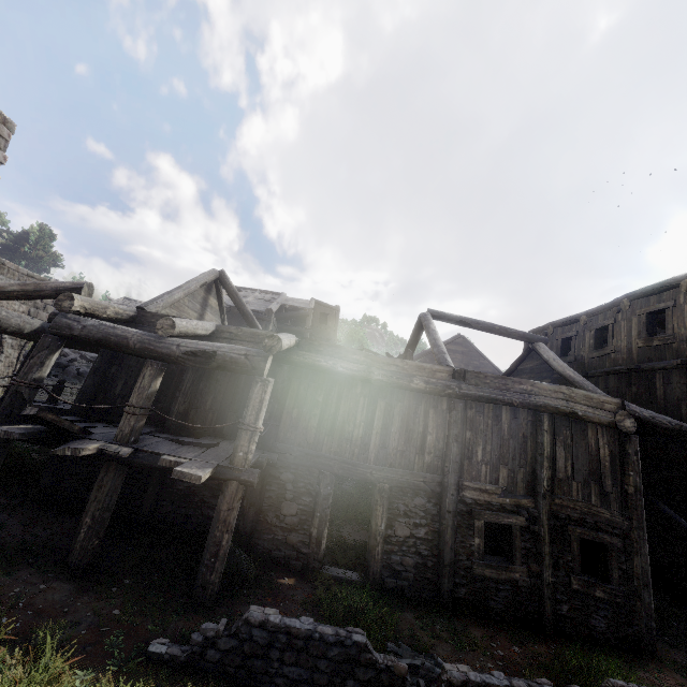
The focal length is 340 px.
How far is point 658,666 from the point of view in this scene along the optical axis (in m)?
7.79

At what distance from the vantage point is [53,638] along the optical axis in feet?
15.1

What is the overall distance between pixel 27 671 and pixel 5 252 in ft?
234

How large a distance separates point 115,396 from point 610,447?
1319 centimetres

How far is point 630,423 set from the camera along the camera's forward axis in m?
9.22

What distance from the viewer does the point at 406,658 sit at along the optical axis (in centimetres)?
579

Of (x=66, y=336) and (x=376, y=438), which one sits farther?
(x=376, y=438)

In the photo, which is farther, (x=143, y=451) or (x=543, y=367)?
(x=543, y=367)

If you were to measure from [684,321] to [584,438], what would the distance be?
5.71 metres

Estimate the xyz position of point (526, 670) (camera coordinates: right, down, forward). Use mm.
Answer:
(3457, 6174, 6488)

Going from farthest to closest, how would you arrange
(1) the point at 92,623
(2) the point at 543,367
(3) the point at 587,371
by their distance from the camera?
(3) the point at 587,371
(2) the point at 543,367
(1) the point at 92,623

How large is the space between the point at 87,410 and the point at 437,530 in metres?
9.36

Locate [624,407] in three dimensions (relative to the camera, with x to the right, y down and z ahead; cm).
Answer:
(766, 174, 938)

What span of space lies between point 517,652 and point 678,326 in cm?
1078

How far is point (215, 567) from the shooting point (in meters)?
6.19

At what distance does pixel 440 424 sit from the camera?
9.16m

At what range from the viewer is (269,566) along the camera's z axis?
8039mm

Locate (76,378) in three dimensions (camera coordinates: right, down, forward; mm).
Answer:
(-16065, 2101, 20688)

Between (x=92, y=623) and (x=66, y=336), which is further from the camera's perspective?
(x=66, y=336)

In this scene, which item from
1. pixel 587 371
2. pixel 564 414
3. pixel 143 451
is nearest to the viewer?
pixel 143 451

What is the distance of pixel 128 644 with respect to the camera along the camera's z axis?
489 centimetres

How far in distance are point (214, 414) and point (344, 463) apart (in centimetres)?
359

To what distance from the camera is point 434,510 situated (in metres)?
8.62
